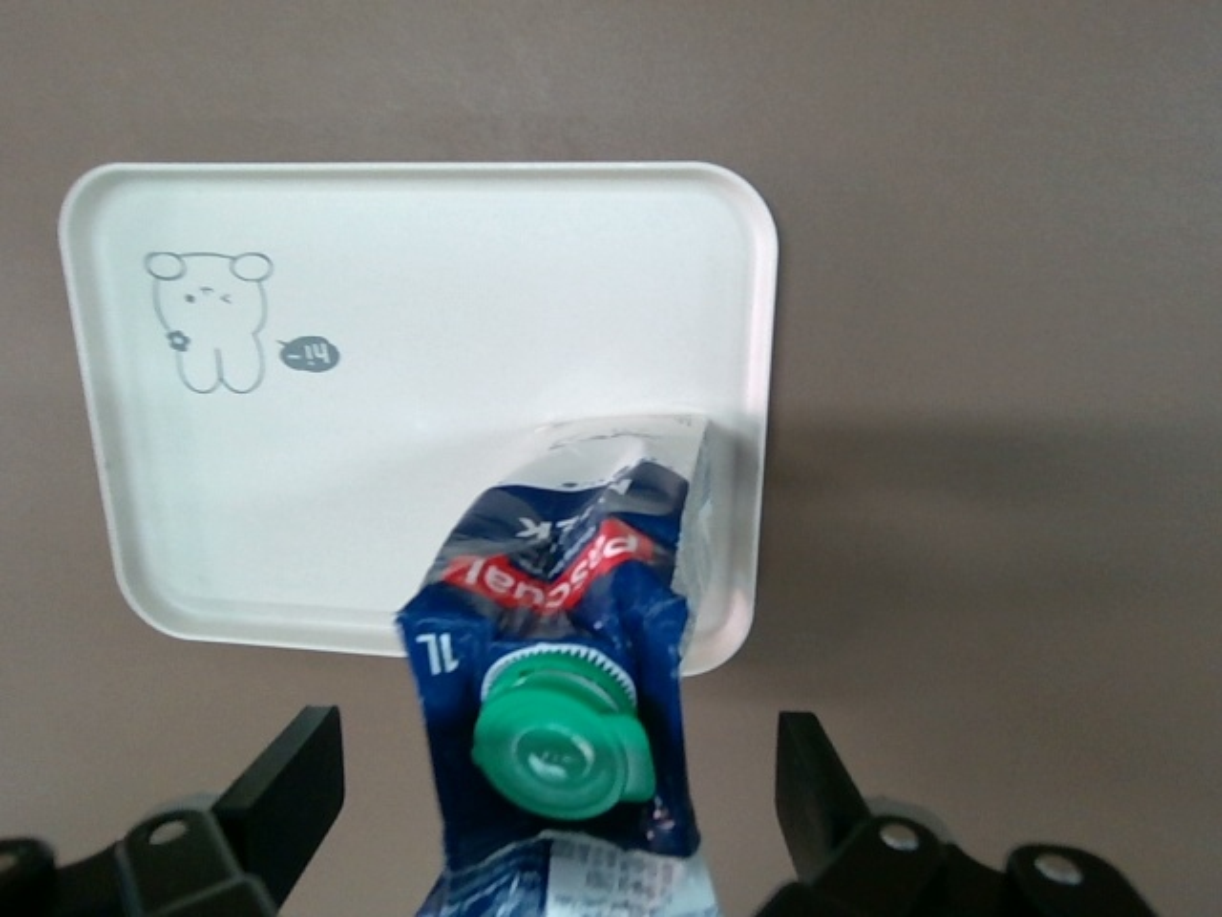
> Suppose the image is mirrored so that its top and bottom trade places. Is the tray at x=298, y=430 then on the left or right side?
left
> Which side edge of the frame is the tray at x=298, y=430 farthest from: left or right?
right
